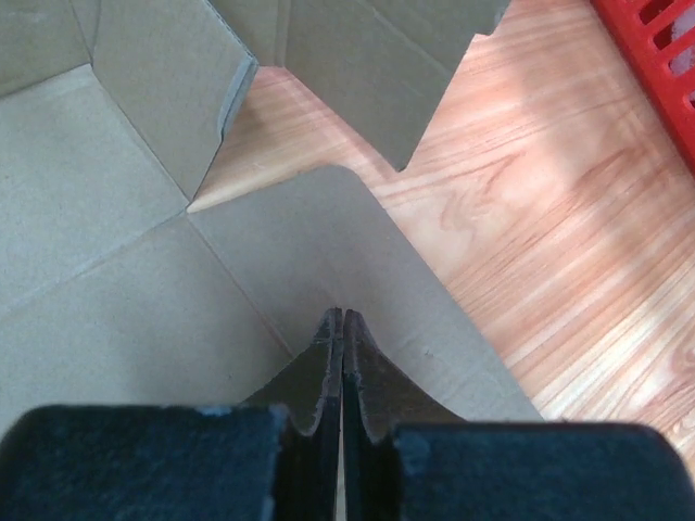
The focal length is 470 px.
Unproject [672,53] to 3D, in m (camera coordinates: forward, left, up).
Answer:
(0.214, -0.149, 0.095)

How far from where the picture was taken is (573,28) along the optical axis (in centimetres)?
23.8

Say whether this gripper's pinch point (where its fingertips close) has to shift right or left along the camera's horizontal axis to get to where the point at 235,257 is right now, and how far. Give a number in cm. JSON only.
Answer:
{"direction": "left", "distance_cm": 3.4}

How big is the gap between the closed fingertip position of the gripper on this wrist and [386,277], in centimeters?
2.6

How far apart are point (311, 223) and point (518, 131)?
0.353ft

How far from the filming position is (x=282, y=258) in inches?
6.09

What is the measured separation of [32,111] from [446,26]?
0.408 feet

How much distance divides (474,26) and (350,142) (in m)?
0.07

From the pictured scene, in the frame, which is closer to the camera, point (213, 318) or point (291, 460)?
point (291, 460)

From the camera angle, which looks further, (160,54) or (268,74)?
(268,74)

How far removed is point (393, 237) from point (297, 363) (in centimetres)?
8.2

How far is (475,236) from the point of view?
0.602 ft

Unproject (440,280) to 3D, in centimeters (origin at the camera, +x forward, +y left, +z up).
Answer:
(17.3, -3.4, -0.7)

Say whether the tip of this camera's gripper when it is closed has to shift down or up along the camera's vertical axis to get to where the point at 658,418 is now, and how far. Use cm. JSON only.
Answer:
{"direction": "down", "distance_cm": 4.5}

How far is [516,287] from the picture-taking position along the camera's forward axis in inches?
7.20

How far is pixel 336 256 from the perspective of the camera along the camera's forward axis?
0.528ft

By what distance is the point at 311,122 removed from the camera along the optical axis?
17.5 cm

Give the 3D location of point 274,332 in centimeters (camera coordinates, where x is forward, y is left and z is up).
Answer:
(14.7, 2.3, -2.3)

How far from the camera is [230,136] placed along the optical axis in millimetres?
163

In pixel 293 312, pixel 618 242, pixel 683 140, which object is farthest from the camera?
pixel 683 140

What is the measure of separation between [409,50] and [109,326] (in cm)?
11.1

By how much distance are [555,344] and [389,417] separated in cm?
13.3

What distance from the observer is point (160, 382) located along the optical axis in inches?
5.21

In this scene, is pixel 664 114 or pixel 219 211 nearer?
pixel 219 211

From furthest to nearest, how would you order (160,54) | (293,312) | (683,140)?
(683,140) > (293,312) > (160,54)

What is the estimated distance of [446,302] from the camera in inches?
6.71

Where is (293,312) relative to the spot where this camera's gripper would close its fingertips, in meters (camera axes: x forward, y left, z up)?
(0.002, 0.015, 0.002)
